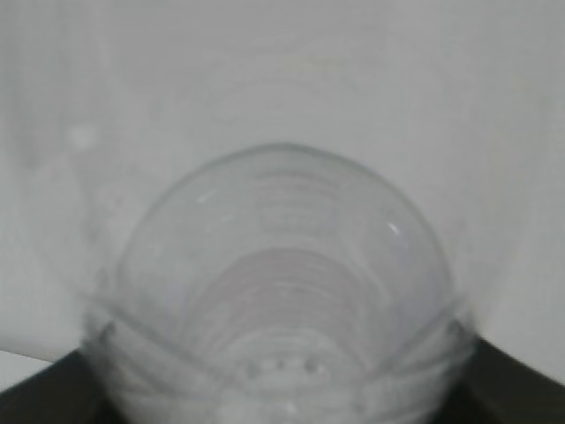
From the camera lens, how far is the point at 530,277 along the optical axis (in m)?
0.330

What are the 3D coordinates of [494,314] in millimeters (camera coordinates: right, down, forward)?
(166, 94, 345)

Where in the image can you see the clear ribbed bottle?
[282,292]

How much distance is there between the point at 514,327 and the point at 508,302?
23mm

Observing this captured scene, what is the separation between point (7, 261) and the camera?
40.4cm

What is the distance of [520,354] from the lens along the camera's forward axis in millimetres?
353

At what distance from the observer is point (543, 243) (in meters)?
0.319

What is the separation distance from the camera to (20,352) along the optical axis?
17.43 inches

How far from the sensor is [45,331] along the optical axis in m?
0.427

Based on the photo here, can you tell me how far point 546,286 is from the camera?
12.95 inches

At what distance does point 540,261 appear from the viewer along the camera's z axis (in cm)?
32.4

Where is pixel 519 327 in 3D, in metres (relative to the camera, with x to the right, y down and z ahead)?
(0.185, 0.104, 0.345)
